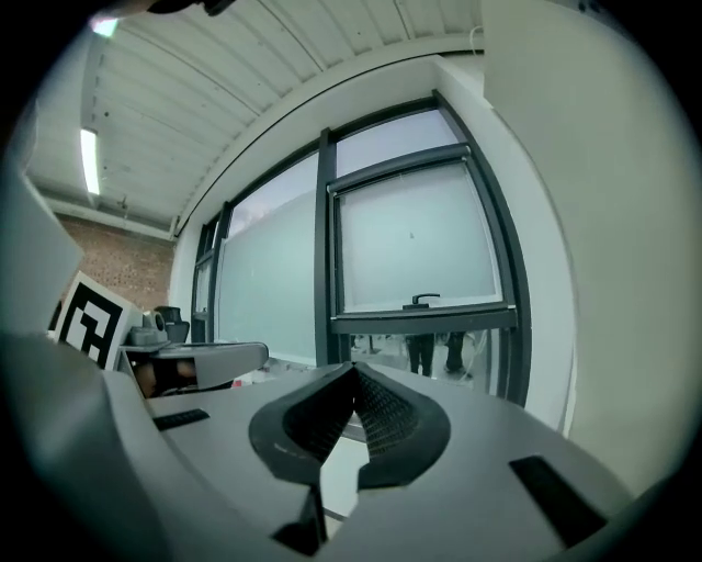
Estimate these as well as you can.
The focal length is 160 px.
As far as I can tell, pixel (471, 344) is 643mm from the camera.
Between pixel (283, 337) and pixel (333, 380), the greater distance from the camera belongs to pixel (283, 337).
The distance separating pixel (237, 237) and pixel (471, 344) is roughly 2192mm.
